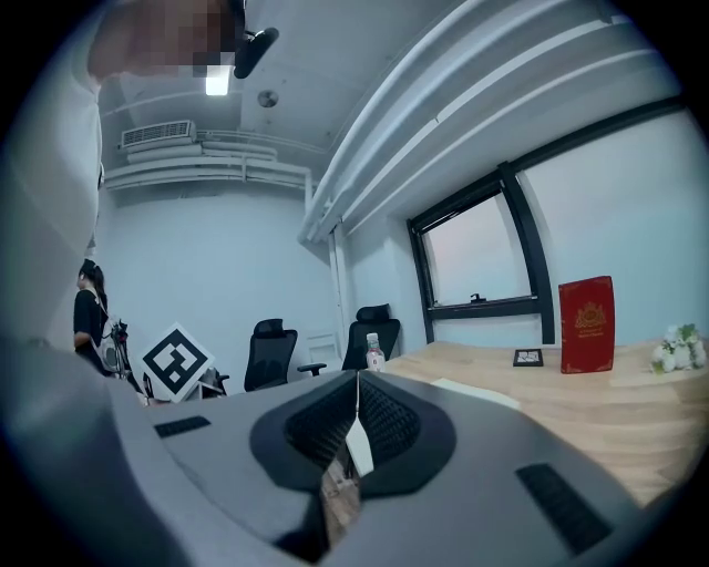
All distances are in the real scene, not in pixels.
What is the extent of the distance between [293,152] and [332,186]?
4.714ft

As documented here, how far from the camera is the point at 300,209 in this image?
222.8 centimetres

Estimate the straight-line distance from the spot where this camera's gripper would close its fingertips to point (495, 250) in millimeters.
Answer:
1288

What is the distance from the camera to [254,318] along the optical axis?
1.74m

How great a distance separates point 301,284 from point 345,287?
633 mm

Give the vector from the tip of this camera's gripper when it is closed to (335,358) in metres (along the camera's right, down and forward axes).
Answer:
(-0.273, 0.886, 1.936)

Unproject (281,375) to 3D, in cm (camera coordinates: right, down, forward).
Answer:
(-60.0, 72.7, 118.0)

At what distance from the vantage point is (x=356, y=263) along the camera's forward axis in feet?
6.30

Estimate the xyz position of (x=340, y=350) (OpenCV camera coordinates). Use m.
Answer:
(-0.201, 0.807, 1.985)

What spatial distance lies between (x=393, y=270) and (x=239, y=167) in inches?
87.04

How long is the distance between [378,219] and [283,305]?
56.96 inches

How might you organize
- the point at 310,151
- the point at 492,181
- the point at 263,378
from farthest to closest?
the point at 310,151 > the point at 263,378 > the point at 492,181

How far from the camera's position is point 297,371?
1.83 m

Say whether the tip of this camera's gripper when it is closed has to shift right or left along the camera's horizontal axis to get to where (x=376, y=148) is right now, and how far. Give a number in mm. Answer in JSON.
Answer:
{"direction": "right", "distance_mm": 131}

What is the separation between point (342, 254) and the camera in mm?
1833

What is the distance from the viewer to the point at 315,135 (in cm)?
177.6

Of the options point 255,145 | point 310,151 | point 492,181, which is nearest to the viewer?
point 492,181

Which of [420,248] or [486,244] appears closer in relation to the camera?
[486,244]

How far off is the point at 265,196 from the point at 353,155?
5.622 ft

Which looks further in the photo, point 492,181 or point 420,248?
point 420,248

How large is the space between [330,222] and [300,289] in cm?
91.0

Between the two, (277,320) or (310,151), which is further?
(310,151)

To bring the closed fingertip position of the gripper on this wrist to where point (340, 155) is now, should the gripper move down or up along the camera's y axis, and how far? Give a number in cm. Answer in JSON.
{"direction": "up", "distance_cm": 89.0}

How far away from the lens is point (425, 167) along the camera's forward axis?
39.68 inches

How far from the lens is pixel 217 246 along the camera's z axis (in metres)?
1.65

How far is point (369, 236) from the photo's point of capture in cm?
165.3

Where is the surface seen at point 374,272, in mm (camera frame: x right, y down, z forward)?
(176, -120, 1613)
